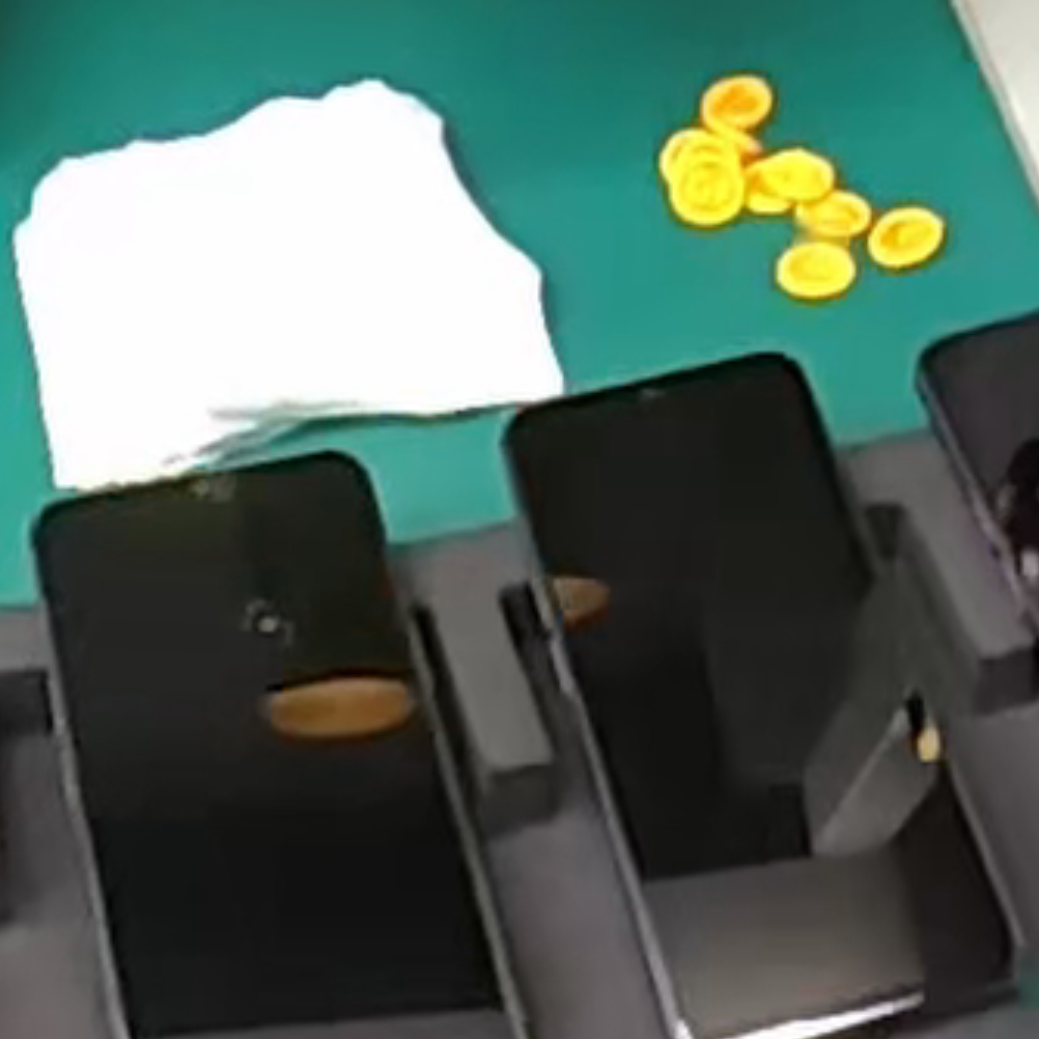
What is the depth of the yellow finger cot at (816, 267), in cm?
65.7
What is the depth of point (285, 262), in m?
0.634
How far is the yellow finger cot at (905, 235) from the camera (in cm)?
66.4
